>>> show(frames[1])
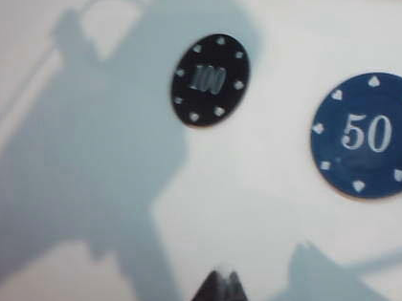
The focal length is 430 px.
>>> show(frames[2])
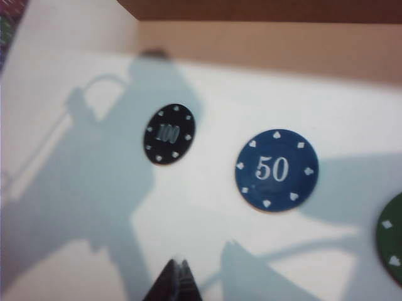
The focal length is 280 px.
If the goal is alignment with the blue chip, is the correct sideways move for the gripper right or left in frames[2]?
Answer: right
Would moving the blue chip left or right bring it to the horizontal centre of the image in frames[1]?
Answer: left
